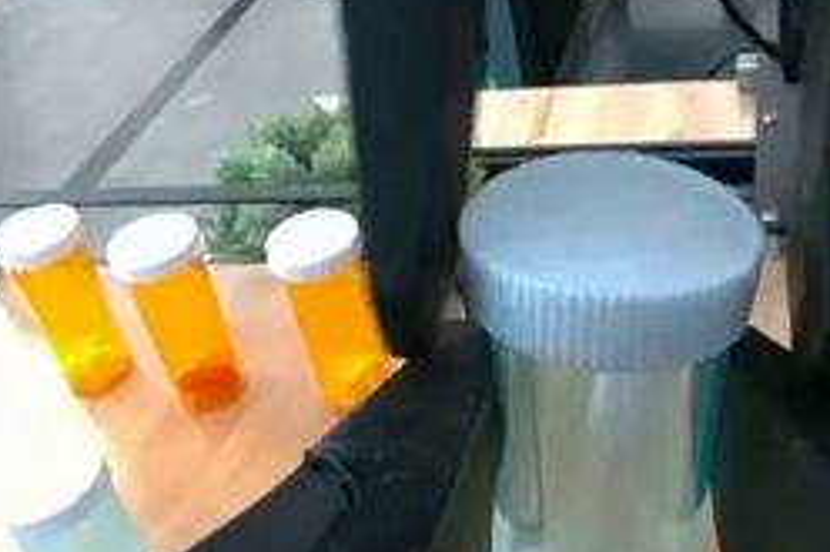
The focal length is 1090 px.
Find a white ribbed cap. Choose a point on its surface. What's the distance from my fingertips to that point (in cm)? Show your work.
Where the fingertips would meet: pixel (620, 379), depth ≈ 11.0 cm
White ribbed cap: pixel (614, 245), depth ≈ 9.7 cm
Forward = object depth − fingertip depth = 9.7 − 11.0 = -1.3 cm
Right of the fingertips ≈ -0.2 cm
Down from the fingertips ≈ -1.4 cm
Straight-line distance = √(forward² + right² + down²) = √((-1.3)² + (-0.2)² + (-1.4)²) = 1.9 cm
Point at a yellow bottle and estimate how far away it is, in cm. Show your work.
Pixel: (38, 245)
Edge pixels: (28, 212), (94, 394)
Apparent size = √((94 − 28)² + (394 − 212)²) = 194 px
Physical size ≈ 6.4 cm
Depth = focal length × physical size ÷ apparent size = 1090 × 6.4 ÷ 194 = 36.0 cm
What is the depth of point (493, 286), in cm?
9.4
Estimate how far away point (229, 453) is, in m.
0.33
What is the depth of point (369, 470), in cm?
7.3
